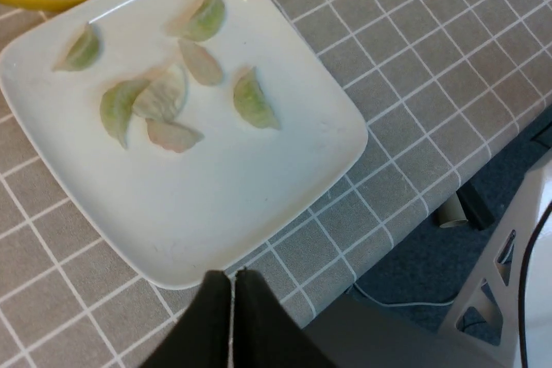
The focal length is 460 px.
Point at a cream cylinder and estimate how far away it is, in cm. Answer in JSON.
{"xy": [451, 215], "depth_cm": 132.3}
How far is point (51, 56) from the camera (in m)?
0.36
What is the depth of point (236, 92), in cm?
38.8
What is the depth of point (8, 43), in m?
0.37
